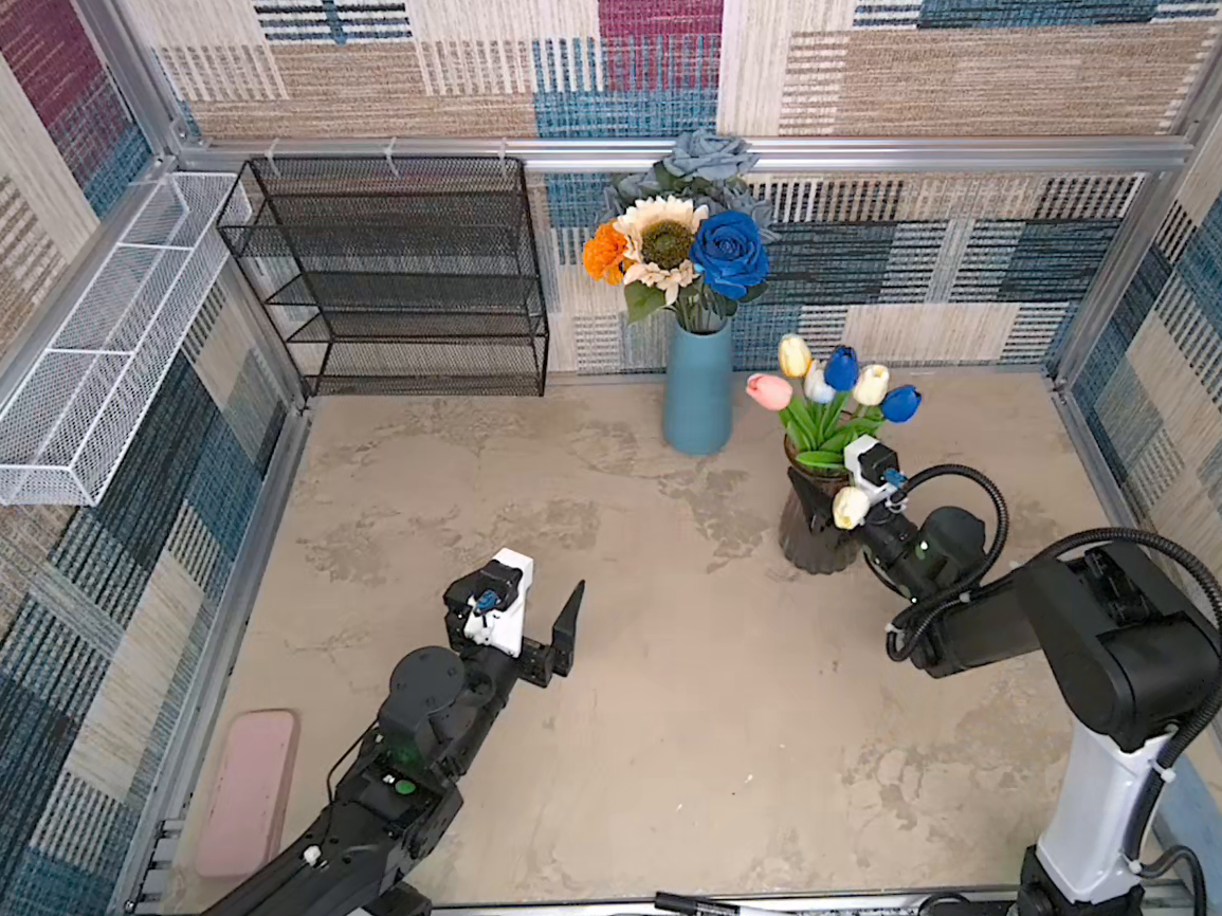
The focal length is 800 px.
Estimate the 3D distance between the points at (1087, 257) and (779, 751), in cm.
81.6
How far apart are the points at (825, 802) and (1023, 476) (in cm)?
55.5
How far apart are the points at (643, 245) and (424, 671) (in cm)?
43.3
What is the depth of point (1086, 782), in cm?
60.0
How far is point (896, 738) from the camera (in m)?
0.885
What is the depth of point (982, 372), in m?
1.286
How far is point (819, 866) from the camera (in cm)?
80.3
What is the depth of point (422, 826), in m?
0.611
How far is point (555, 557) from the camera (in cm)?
103.9
